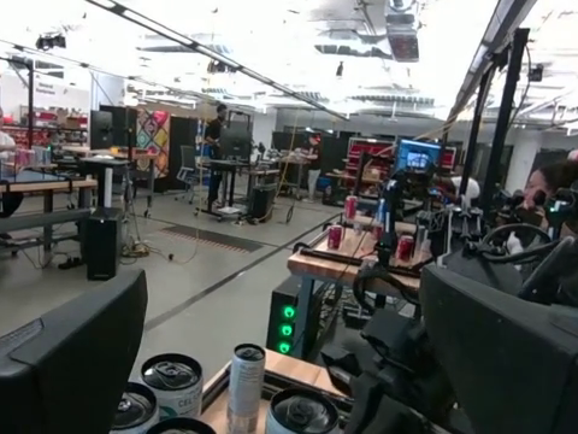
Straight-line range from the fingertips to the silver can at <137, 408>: 24.0 centimeters.
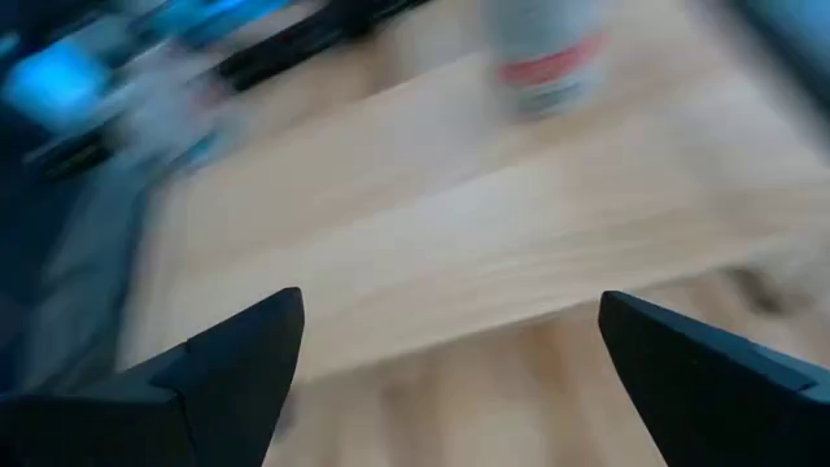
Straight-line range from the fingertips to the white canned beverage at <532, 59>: 17.6 centimeters.
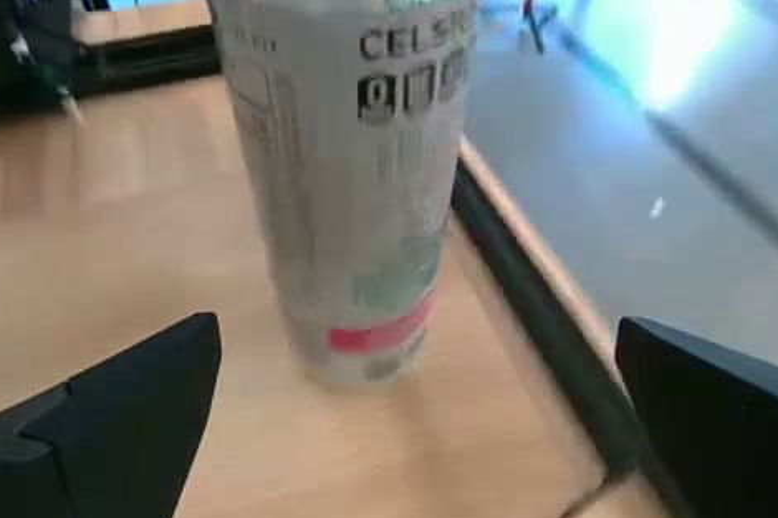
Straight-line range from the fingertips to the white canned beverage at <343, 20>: 6.2 centimeters.
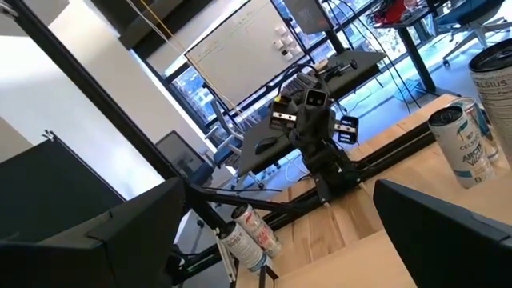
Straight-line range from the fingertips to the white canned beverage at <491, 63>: 25.2 centimeters.
